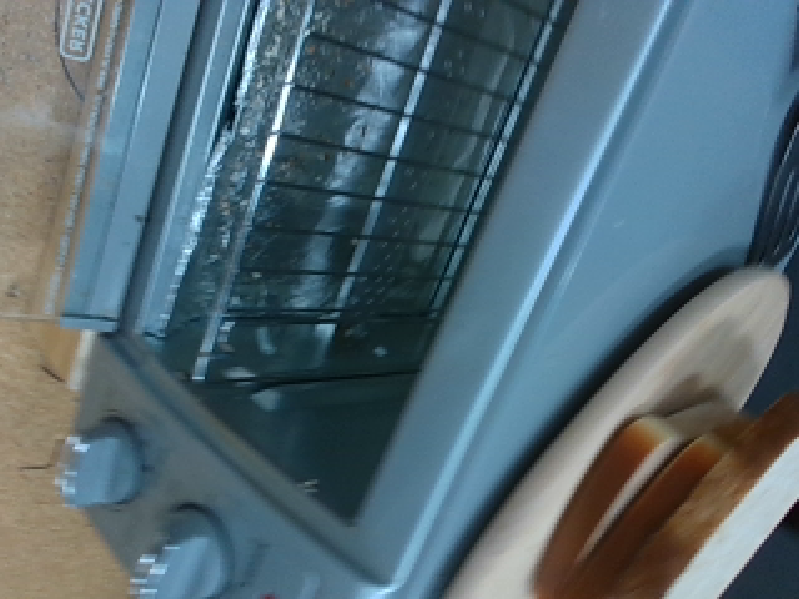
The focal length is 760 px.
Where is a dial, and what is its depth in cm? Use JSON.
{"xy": [101, 460], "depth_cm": 31.6}
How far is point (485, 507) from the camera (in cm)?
26.5
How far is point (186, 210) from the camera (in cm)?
32.2
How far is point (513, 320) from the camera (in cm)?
22.7
